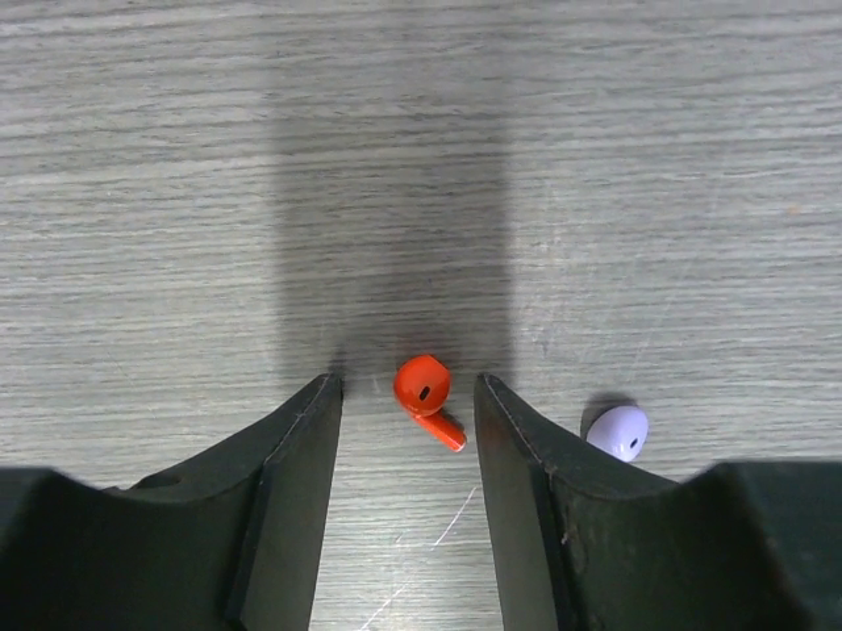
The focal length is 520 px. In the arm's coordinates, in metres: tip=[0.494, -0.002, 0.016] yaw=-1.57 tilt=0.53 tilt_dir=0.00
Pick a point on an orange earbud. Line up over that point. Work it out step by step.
Orange earbud: at (422, 380)
Spot straight below the gripper: (406, 383)
Offset right in the image ≈ 0.005 m
Offset up in the image ≈ 0.004 m
Image right, in the arm's axes = (cos(yaw), sin(yaw)) = (cos(-1.57), sin(-1.57)) = (0.001, -1.000)
Image up, in the arm's axes = (-sin(yaw), cos(yaw)) = (1.000, 0.001)
Move = offset right · image right + offset up · image up = 0.005 · (0.001, -1.000) + 0.004 · (1.000, 0.001) = (0.004, -0.005) m
Goal = tip + move = (0.494, -0.002) + (0.004, -0.005) = (0.498, -0.007) m
Length of the move = √(0.004² + (-0.005)²) = 0.006 m
Lined up before moving (within 0.02 m)? 0.006 < 0.02, so yes
